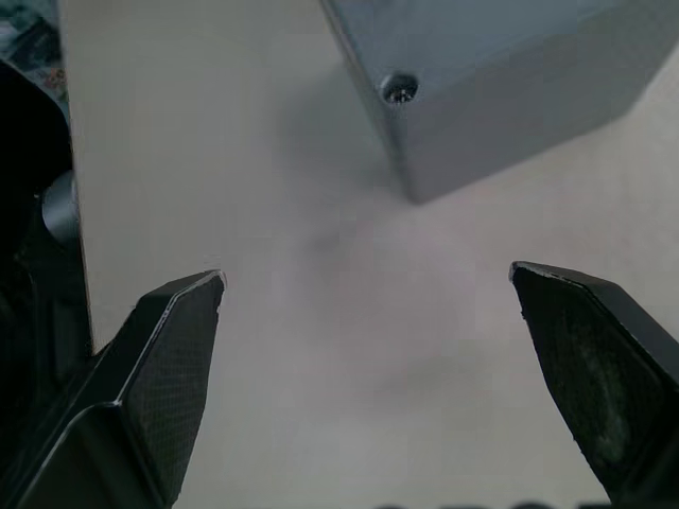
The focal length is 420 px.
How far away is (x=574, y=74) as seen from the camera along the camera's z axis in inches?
4.67

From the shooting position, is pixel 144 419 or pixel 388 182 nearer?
pixel 144 419

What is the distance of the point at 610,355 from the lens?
6.7 centimetres

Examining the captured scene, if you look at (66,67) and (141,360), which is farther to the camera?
(66,67)

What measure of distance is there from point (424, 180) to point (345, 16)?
6.0 centimetres

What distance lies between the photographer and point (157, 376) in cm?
6.5

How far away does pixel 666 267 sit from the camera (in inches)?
5.61

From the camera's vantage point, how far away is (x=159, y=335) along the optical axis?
0.066 meters

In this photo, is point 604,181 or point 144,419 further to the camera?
point 604,181

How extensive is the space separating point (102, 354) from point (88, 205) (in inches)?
7.45

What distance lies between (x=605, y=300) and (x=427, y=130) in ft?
0.218

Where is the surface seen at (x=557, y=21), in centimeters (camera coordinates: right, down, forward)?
(5.3, -5.6, 10.0)

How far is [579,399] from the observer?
7.6cm

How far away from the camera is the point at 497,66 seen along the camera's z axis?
10.4 centimetres

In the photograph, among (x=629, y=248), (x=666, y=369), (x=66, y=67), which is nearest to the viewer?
(x=666, y=369)

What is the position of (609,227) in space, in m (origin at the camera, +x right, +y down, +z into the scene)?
(0.098, -0.009, 0.149)

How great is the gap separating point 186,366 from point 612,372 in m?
0.073

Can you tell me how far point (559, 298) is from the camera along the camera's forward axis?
0.081 m

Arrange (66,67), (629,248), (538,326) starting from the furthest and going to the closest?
(66,67) → (629,248) → (538,326)

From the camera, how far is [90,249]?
210mm

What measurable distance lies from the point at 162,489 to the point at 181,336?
24mm

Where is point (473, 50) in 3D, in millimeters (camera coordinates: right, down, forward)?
(34, -50, 103)
